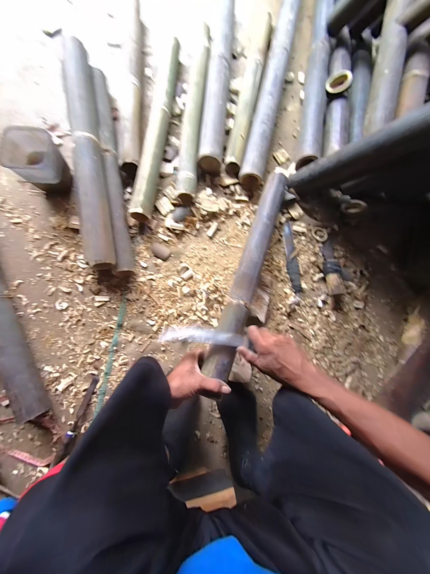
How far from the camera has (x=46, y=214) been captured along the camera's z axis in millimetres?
591

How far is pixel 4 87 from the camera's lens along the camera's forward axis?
624mm

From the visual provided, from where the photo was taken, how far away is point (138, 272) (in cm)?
59.6

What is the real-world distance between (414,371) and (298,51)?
118.3cm

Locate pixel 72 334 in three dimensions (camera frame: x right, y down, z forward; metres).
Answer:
(-0.399, 0.133, 0.563)

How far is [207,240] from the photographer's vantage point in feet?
2.071

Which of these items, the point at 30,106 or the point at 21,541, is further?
the point at 30,106

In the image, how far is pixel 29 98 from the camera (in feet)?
2.065

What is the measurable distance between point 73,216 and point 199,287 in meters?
0.430

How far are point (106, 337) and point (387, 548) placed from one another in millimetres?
608

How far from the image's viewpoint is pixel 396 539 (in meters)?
0.179

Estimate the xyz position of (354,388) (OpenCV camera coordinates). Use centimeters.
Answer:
(39.9, 29.2, 57.8)

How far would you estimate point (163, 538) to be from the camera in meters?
0.207

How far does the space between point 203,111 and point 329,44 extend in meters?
0.551

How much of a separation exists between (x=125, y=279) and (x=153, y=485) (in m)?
0.461

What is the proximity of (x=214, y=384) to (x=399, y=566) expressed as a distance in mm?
280

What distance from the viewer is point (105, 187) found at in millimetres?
549

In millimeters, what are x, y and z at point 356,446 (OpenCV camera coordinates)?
(188, 212, 268)

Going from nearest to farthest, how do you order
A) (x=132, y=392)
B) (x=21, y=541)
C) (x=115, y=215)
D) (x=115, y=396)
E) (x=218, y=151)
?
(x=21, y=541) < (x=115, y=396) < (x=132, y=392) < (x=115, y=215) < (x=218, y=151)

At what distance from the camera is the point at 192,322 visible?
0.591 metres

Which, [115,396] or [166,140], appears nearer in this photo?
[115,396]

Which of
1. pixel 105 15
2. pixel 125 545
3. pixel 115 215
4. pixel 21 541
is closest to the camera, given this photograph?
pixel 21 541

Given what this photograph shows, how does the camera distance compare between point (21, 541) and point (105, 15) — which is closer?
point (21, 541)
